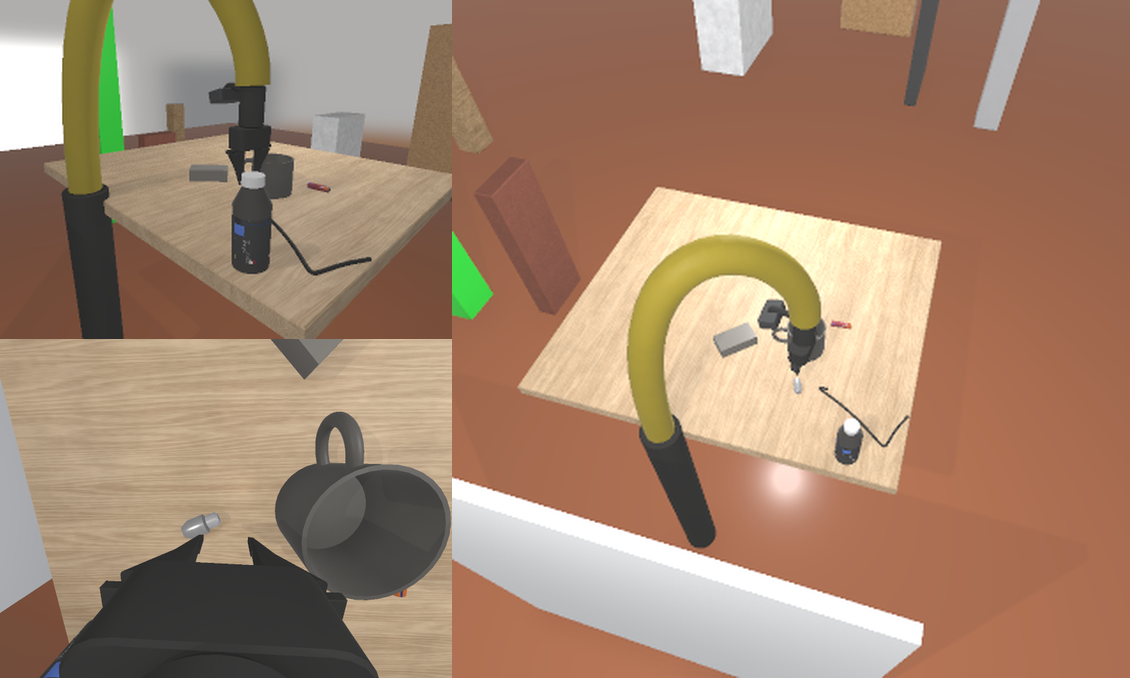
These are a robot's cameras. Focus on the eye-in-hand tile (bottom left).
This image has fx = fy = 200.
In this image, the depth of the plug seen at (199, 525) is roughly 18.6 centimeters.
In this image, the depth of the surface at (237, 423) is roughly 18.1 centimeters.
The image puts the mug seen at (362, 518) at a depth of 19.6 centimeters.
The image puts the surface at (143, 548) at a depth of 21.3 centimeters.
